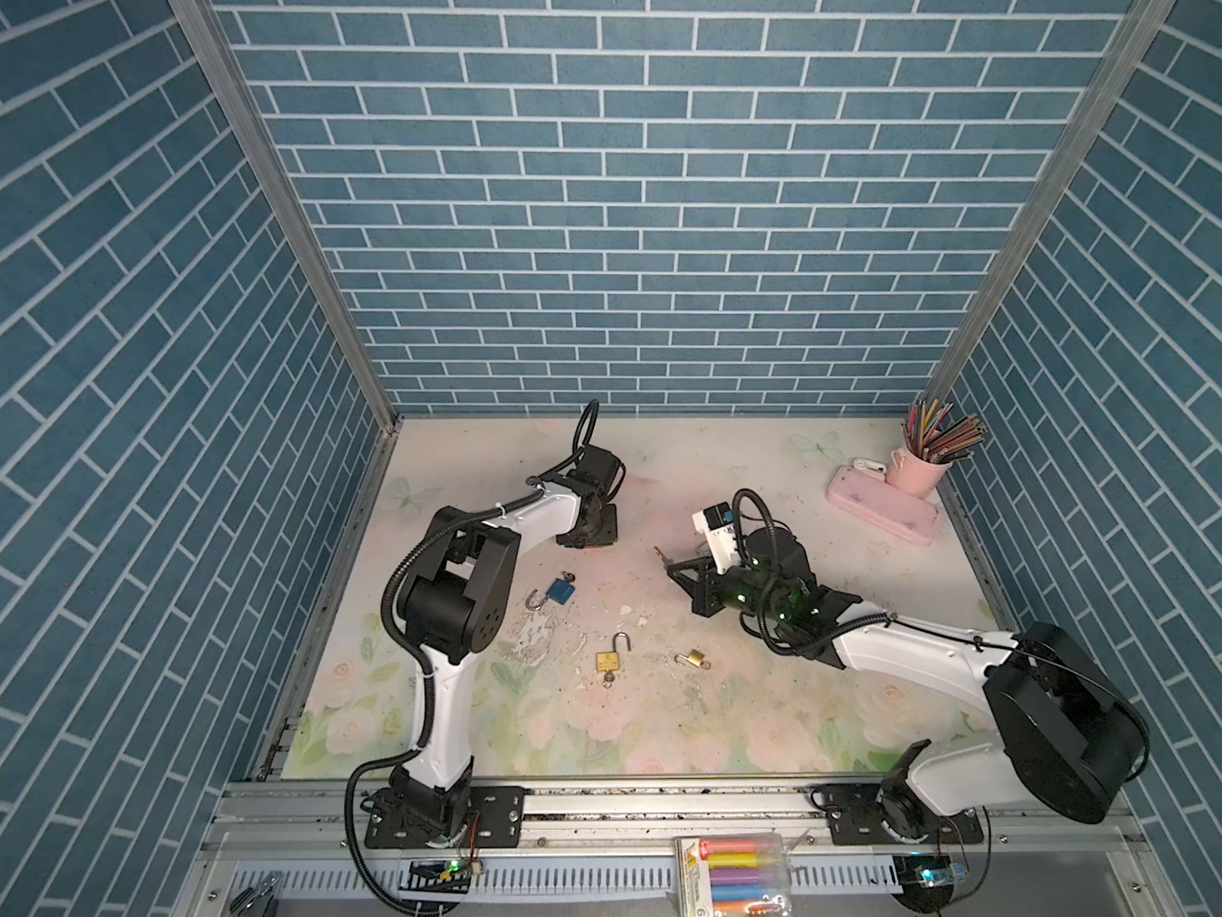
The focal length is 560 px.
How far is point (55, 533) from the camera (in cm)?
54.9
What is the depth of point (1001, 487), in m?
1.02
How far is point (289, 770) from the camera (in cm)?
79.9
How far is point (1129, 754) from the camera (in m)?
0.45
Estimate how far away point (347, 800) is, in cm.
70.3
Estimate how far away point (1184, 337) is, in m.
0.68
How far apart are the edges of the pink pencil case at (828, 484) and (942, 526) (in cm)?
21.2
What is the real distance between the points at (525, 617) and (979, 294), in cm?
100.6
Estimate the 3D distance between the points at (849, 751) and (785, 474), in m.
0.51
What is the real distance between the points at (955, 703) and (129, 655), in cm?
108.7
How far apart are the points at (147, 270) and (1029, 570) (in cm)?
132.9
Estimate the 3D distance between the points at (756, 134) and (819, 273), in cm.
27.4
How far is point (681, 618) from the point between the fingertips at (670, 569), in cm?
14.0
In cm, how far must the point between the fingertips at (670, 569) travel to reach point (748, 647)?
20.0
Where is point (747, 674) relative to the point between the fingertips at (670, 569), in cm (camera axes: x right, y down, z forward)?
12.3, 17.0, 3.6
